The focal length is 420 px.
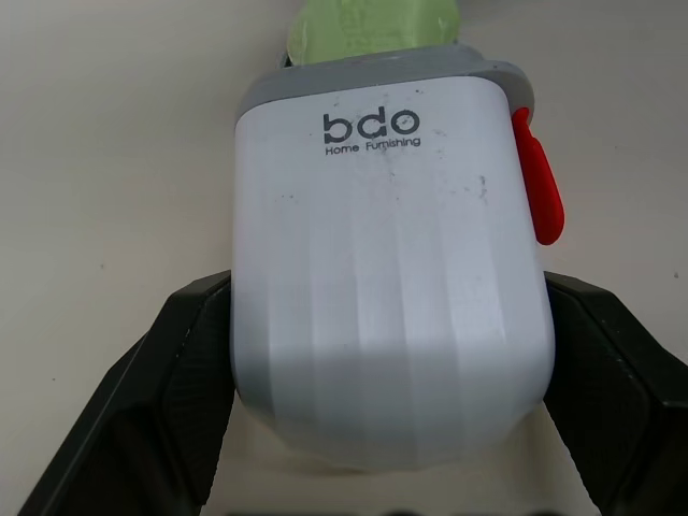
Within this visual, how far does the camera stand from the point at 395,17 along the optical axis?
0.373 feet

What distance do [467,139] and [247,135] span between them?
1.84 inches

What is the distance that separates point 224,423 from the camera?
0.080m

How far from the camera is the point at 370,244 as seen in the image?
74mm

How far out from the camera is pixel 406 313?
6.9cm

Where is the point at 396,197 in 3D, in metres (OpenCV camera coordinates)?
(0.009, -0.011, 0.076)

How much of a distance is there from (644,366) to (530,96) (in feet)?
0.215

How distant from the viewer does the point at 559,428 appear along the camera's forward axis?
79mm

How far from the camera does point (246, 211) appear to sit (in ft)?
0.278

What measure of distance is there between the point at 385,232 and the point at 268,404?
3.7 cm

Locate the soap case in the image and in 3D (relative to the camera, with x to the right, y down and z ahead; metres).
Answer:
[387, 324], at (0.007, 0.011, 0.069)

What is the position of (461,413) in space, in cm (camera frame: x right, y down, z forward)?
(1.9, 2.6, 6.8)

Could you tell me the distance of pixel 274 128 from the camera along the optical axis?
88 millimetres

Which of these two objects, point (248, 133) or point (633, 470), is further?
point (248, 133)

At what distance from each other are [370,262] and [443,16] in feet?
0.288

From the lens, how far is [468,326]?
6.8 centimetres
